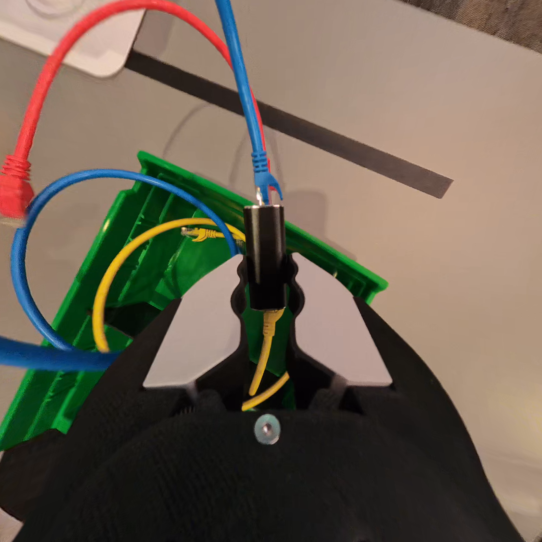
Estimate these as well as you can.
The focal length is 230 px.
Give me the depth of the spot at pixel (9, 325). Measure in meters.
It's about 0.295 m away.

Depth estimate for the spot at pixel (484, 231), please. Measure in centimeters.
The depth is 25.5 cm.

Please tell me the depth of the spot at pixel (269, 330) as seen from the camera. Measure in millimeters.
I'd estimate 149 mm.

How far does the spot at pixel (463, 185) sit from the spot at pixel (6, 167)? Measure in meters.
It's about 0.384 m.

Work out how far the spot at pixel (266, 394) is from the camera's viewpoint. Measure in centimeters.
Its depth is about 17.2 cm.

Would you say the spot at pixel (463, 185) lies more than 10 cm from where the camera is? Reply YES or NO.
YES

